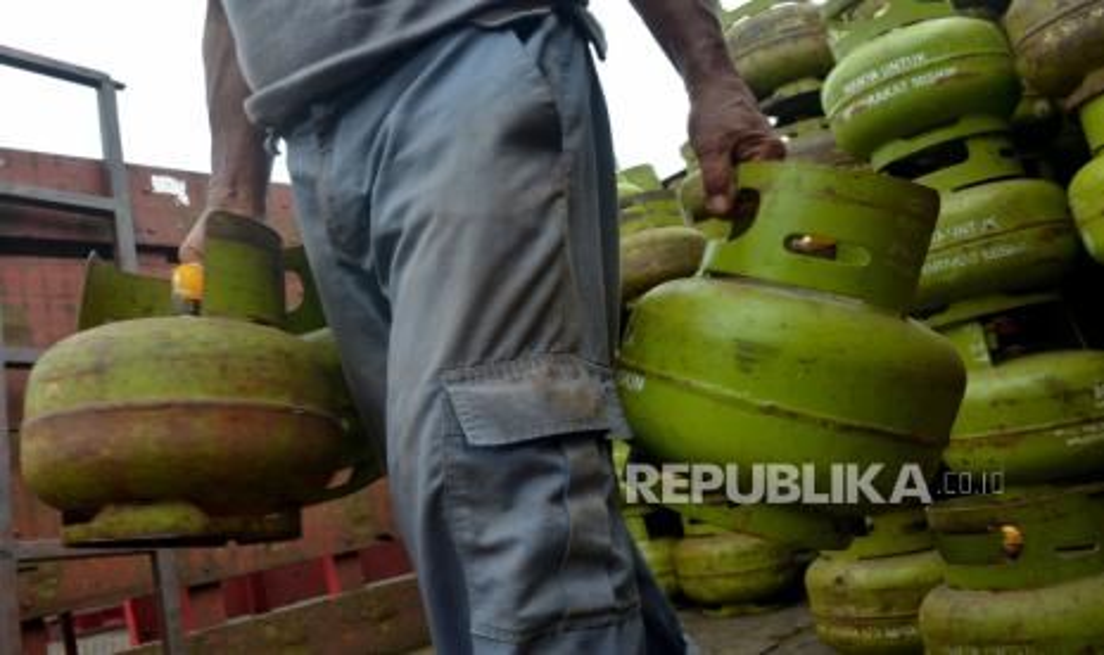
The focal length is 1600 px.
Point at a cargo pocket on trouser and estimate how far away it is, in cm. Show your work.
Pixel: (535, 497)
Endpoints: (521, 361), (549, 632)
Size in the image = sqrt((549 - 521)^2 + (632 - 361)^2) = 272 px
Real size ≈ 18.6 cm
Distance from the camera = focal length * real size / size in the image = 1600 * 18.6 / 272 = 109.4 cm
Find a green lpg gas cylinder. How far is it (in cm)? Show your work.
Pixel: (193, 416)
Endpoints: (27, 473), (335, 364)
Size in the image = sqrt((335 - 27)^2 + (473 - 364)^2) = 327 px
Real size ≈ 25.9 cm
Distance from the camera = focal length * real size / size in the image = 1600 * 25.9 / 327 = 126.7 cm
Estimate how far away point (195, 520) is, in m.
1.268
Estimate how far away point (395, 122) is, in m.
1.203
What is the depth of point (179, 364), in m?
1.262
